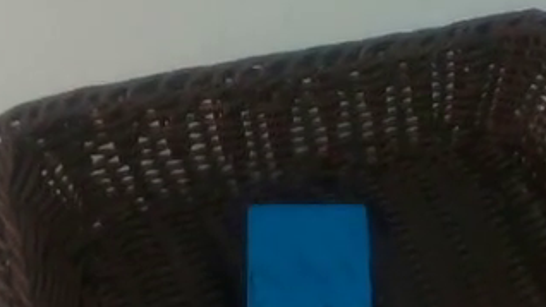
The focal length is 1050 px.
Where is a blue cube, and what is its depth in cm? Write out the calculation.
Position in the image: (308, 252)
Endpoints: (246, 283), (370, 283)
Size in the image = 370 - 246 = 124 px
True size: about 4.9 cm
Depth = focal length * true size / size in the image = 1050 * 4.9 / 124 = 41.5 cm
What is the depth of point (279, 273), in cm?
41.8
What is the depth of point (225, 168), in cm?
49.1
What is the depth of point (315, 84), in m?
0.481
